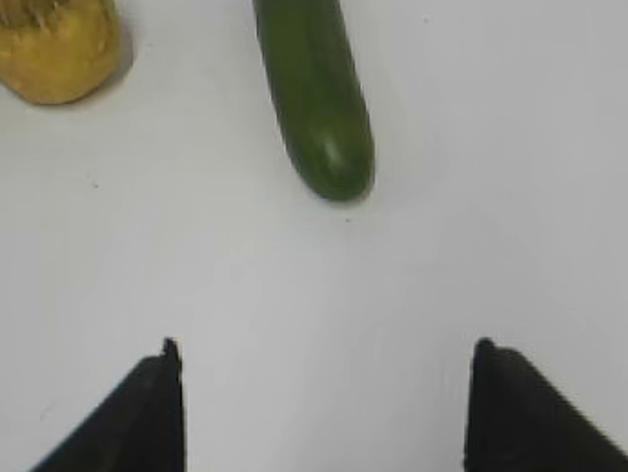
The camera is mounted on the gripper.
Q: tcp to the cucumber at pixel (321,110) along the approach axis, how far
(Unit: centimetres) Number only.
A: 27.3
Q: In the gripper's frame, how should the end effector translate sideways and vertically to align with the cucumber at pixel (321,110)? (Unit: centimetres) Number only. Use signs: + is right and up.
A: (0.2, -4.1)
